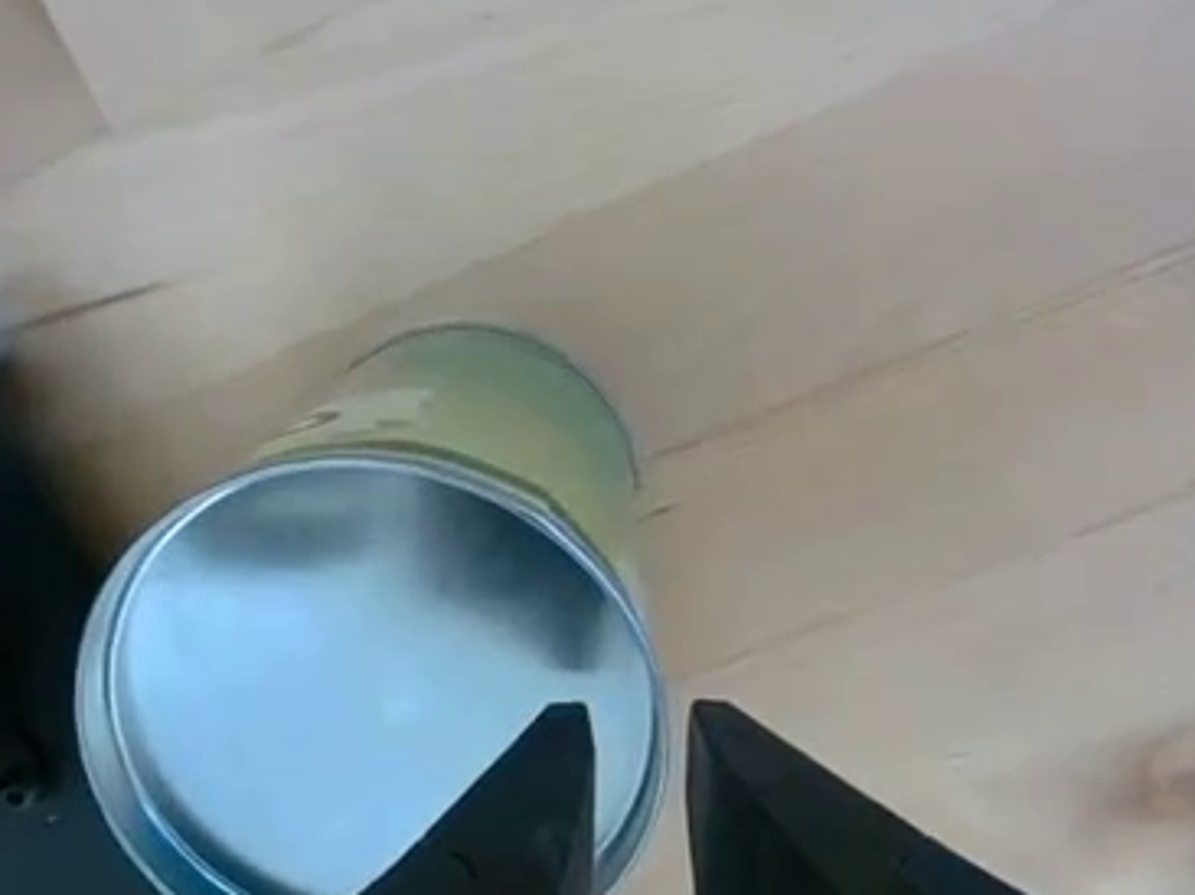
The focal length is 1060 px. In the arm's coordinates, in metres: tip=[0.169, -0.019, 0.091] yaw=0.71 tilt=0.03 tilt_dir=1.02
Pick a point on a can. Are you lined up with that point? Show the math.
Can: at (377, 599)
Spot straight below the gripper: (613, 689)
Error right in the picture ≈ -0.027 m
Error up in the picture ≈ 0.010 m
Picture right, in the arm's axes = (cos(yaw), sin(yaw)) = (cos(0.71), sin(0.71)) = (0.758, 0.652)
Picture up, in the arm's axes = (-sin(yaw), cos(yaw)) = (-0.652, 0.758)
Move = error right × picture right + error up × picture up = -0.027 × (0.758, 0.652) + 0.010 × (-0.652, 0.758) = (-0.027, -0.010) m
Target = tip + move = (0.169, -0.019) + (-0.027, -0.010) = (0.142, -0.029) m
Length of the move = √((-0.027)² + (-0.010)²) = 0.029 m
Lined up (within 0.02 m)? 0.029 ≥ 0.02, so no
